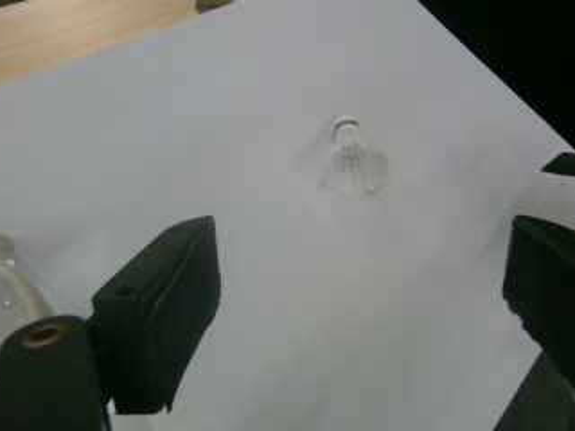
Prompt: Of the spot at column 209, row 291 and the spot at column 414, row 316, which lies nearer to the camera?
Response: The spot at column 209, row 291

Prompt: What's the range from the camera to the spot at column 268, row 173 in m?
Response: 0.372 m

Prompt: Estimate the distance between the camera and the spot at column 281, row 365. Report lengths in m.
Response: 0.310 m

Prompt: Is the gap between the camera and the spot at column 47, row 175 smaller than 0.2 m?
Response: No

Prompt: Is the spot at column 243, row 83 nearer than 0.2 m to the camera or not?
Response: No

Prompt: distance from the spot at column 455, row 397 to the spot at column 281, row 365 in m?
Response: 0.158 m

